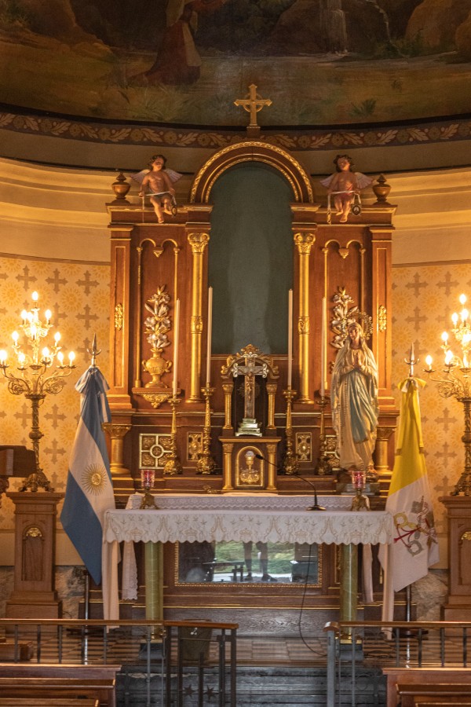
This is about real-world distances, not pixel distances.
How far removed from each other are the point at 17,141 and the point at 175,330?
331 centimetres

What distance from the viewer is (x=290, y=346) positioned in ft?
43.6

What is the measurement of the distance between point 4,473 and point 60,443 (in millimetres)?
4347

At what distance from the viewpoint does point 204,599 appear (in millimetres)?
11688

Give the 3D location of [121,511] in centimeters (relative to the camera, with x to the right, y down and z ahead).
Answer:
(-106, 146, 1125)

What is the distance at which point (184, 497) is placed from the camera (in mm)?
11930

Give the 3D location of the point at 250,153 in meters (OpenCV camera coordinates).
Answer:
(0.16, -2.25, 13.69)

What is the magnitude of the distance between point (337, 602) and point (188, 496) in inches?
69.8

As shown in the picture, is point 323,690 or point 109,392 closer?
point 323,690

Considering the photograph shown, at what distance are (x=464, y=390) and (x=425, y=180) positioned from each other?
3198mm

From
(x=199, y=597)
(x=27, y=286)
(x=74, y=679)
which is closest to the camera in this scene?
(x=74, y=679)

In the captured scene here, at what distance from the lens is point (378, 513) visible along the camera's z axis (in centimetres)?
1095

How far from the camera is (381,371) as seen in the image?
13.4 meters

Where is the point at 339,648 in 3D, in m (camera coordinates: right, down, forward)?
(0.79, 2.23, 9.20)

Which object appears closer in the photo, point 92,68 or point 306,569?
point 306,569

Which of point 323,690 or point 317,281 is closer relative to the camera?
point 323,690

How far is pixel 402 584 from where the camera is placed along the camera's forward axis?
38.1ft

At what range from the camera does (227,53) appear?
49.1ft

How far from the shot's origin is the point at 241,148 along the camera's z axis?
539 inches

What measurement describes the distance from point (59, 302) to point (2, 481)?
4.74 metres

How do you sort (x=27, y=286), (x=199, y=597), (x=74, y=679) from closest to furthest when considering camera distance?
1. (x=74, y=679)
2. (x=199, y=597)
3. (x=27, y=286)

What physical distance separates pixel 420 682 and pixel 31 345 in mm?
6475

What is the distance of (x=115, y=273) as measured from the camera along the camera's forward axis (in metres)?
13.7
